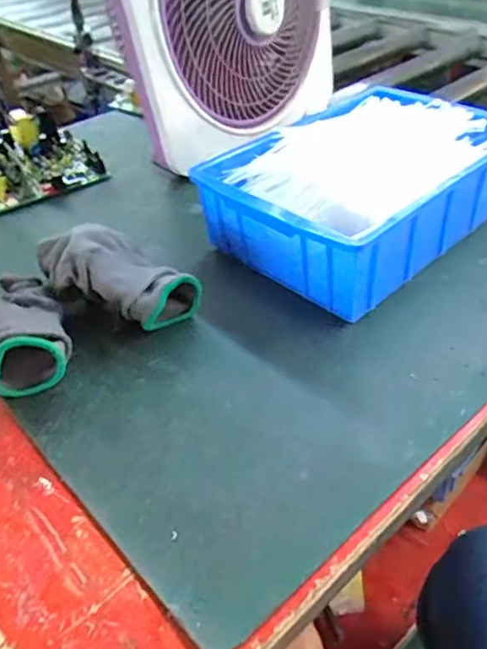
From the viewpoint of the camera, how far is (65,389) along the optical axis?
430mm

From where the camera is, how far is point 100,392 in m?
0.42

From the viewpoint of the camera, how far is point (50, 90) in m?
2.62

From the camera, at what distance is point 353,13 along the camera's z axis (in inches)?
59.93

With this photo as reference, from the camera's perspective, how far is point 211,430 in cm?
38.0

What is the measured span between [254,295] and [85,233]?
0.15 m

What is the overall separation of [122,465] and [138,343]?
120 mm

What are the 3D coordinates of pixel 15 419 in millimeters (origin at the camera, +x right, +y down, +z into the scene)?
(-170, 73, 408)

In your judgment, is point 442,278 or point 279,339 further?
point 442,278

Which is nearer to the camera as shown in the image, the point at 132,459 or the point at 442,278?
the point at 132,459

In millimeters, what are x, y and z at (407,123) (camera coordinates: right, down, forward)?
(184, -223, 588)

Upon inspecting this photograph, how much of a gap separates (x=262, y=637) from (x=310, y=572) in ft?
0.14

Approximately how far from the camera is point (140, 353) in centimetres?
44.9

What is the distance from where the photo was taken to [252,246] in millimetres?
497

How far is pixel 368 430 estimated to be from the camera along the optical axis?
14.25 inches

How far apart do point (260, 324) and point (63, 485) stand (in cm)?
20.1

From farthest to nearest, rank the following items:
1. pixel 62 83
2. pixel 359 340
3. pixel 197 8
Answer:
pixel 62 83 > pixel 197 8 > pixel 359 340

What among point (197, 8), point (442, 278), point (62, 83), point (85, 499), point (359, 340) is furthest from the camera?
point (62, 83)

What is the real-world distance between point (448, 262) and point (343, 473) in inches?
10.48

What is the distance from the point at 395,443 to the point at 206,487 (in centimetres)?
13.2

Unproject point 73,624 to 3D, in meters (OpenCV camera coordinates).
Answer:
(-0.094, 0.167, 0.292)

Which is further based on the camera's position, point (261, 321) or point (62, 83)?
point (62, 83)

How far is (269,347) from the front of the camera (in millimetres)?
439
